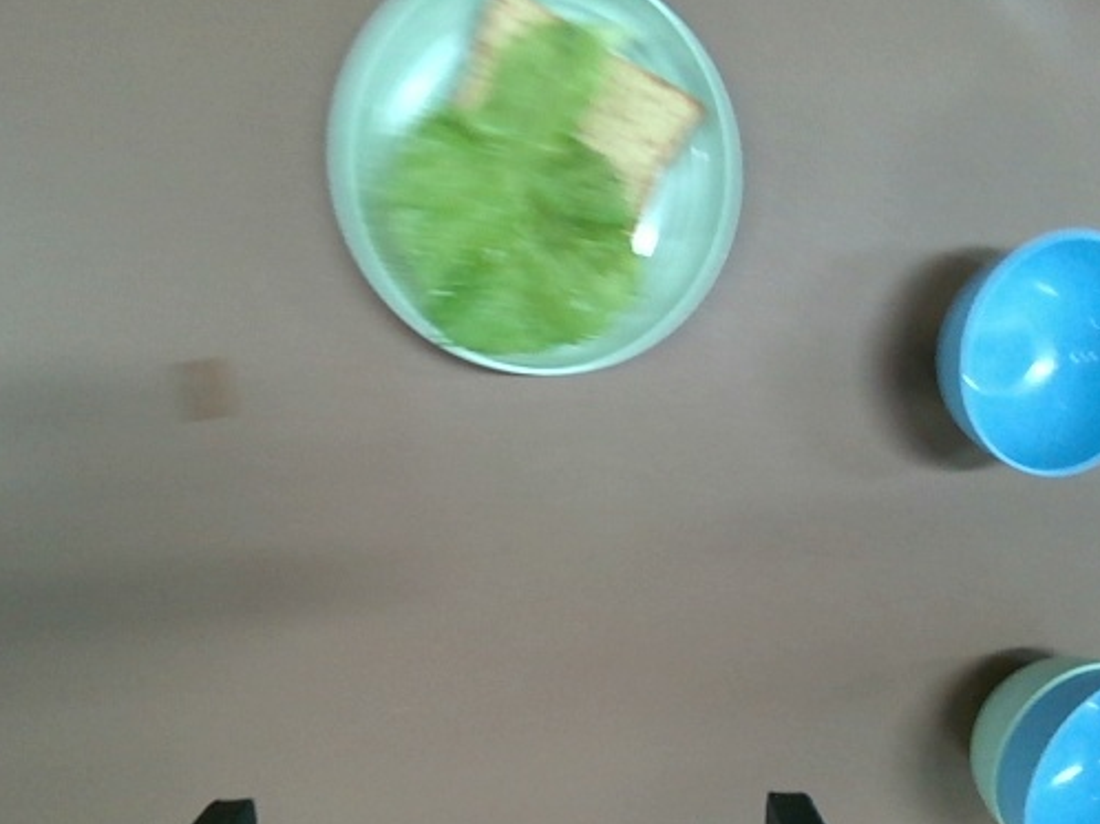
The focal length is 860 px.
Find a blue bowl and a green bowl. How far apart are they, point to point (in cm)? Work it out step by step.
Blue bowl: at (1052, 347), depth ~ 51.4 cm
Green bowl: at (409, 54), depth ~ 40.8 cm
Offset across the image ~ 38.9 cm
Depth offset = 51.4 - 40.8 = 10.6 cm
Total distance = sqrt(offset across the image**2 + depth offset**2) = sqrt(38.9**2 + 10.6**2) = 40.3 cm
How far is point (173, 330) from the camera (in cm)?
41.7
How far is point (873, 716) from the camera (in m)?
0.554
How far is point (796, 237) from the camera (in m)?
0.479
